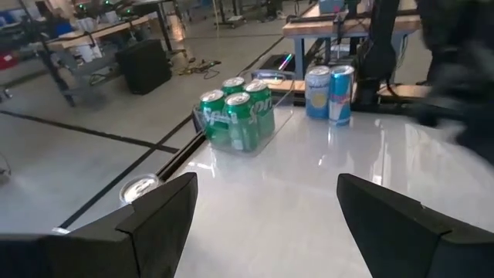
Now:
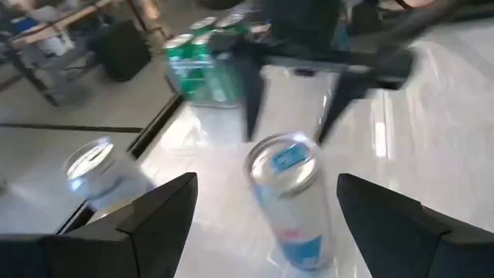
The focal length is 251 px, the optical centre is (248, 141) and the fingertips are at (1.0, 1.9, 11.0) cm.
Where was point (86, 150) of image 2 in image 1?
[137, 183]
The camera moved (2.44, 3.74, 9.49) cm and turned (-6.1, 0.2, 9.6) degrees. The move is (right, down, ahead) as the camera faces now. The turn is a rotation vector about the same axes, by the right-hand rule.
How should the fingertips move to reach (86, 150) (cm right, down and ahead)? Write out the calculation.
Match in image 1: (137, 183)
Lens distortion: small
With the camera's turn undone = (137, 183) rotated by (6.1, -0.2, -9.6) degrees = (144, 174)
Shift in x = 144 - 86 = 58 px
Pixels from centre = 144 - 248 = -104 px
Depth = (focal length * move right - pixels from centre * move ahead) / shift = (251 * 2.44 - (-104) * 9.49) / 58 = (612.44 - (-986.96)) / 58 = 1599.4 / 58 = 27.6 cm
Right of the camera: about -18.0 cm
Down from the camera: about 1.0 cm
From the fingertips = (right, down, depth) - fingertips = (-18.0, 1.0, 27.6) - (1.0, 1.9, 11.0) = (-19.0, -0.9, 16.6) cm
Between the fingers? no
